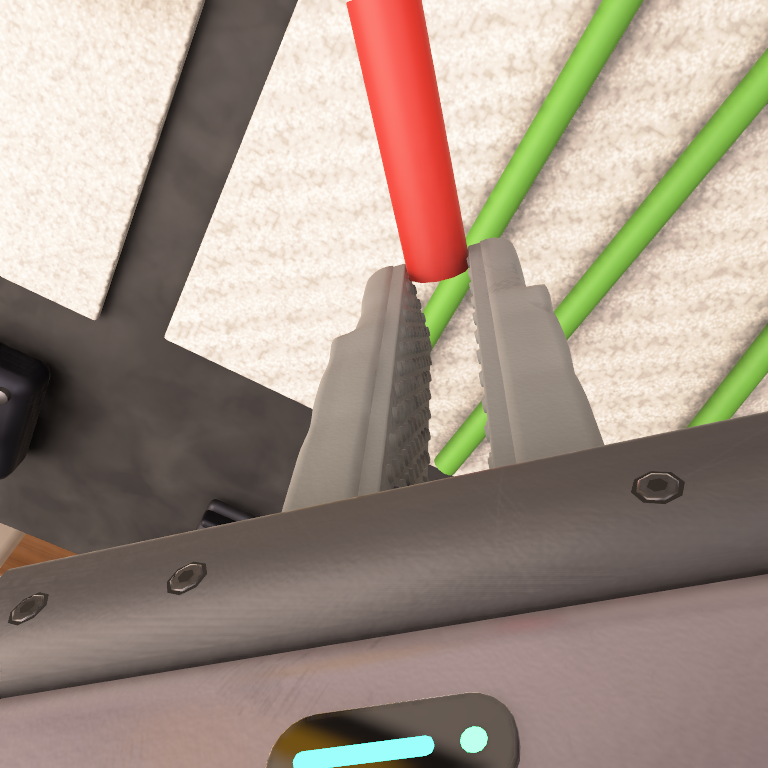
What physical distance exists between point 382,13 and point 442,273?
5.7cm

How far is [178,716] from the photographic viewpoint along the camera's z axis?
59 mm

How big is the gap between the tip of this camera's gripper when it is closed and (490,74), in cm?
19.6

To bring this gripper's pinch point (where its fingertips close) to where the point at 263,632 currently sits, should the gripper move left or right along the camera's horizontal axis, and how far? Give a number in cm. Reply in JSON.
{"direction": "left", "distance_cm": 2.9}

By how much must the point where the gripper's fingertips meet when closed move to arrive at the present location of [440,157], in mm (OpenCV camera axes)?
(-4, -28, -26)

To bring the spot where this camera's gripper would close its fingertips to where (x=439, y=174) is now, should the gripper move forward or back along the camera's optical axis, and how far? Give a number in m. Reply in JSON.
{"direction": "back", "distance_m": 0.025}

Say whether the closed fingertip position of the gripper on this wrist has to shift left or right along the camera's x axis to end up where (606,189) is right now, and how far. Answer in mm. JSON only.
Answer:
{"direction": "right", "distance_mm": 97}

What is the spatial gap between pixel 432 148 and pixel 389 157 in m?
0.010

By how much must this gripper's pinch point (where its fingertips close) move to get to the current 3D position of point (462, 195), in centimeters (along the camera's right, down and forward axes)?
(2.4, -7.5, 17.8)

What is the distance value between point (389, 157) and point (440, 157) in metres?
0.012

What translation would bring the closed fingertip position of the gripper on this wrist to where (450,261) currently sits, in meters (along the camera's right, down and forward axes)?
(-0.001, -0.006, -0.017)

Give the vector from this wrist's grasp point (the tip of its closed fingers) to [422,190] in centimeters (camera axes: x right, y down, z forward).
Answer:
(-0.8, -2.1, -2.5)

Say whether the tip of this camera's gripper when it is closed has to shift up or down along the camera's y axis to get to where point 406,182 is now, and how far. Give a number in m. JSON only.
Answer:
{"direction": "up", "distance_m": 0.023}

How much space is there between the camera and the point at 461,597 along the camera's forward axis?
2.44 inches

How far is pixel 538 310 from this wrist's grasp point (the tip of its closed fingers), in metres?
0.055

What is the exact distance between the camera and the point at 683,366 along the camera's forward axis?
1.317ft

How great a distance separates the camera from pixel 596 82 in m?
0.329

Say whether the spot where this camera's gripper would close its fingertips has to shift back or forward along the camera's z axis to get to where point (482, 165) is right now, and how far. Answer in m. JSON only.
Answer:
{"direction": "forward", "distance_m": 0.169}

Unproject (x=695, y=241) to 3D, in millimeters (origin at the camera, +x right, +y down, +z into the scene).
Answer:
(164, -75, 364)

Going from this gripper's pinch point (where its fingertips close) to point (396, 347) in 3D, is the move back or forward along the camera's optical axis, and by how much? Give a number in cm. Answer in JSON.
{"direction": "back", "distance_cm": 4.5}
